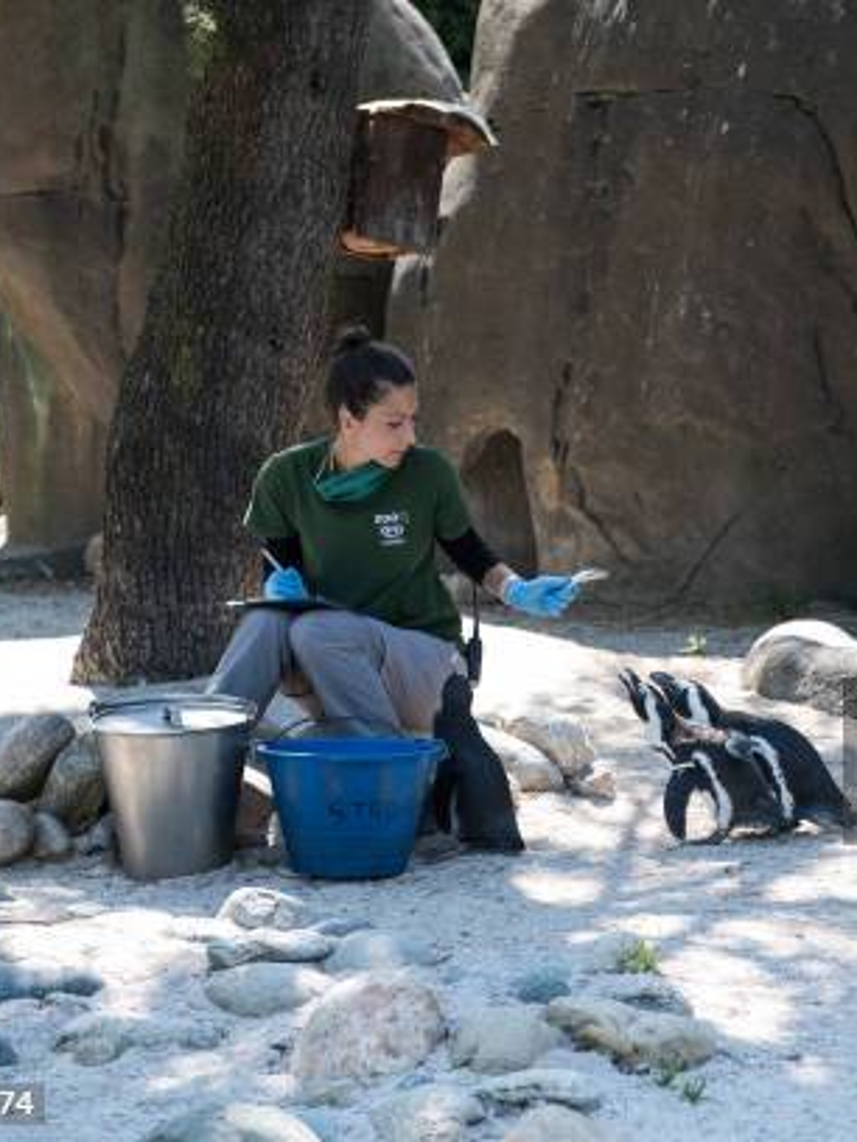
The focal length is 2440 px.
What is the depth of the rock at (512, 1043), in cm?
416.8
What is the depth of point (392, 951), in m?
4.852
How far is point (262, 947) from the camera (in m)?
4.801
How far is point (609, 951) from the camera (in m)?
4.793
